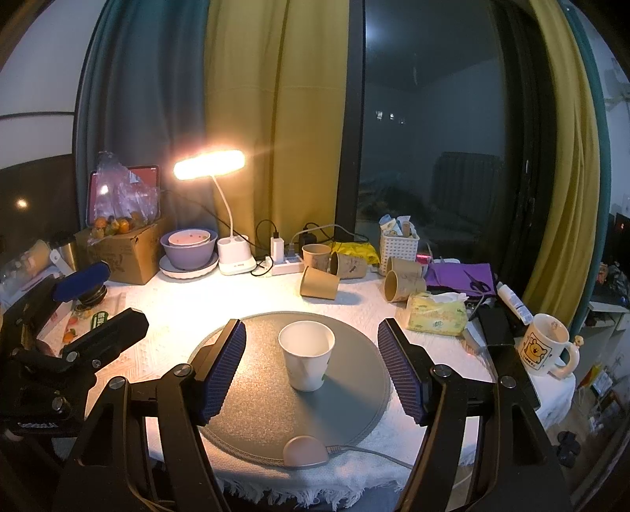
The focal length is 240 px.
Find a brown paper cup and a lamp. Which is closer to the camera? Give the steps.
Brown paper cup: at (318, 283), depth ≈ 52.3 cm
Lamp: at (235, 253), depth ≈ 65.7 cm
Comparison: 52.3 < 65.7
Closer: brown paper cup
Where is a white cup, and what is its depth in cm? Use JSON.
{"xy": [307, 342], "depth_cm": 32.7}
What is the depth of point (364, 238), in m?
0.748
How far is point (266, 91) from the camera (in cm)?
51.8
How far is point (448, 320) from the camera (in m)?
0.398
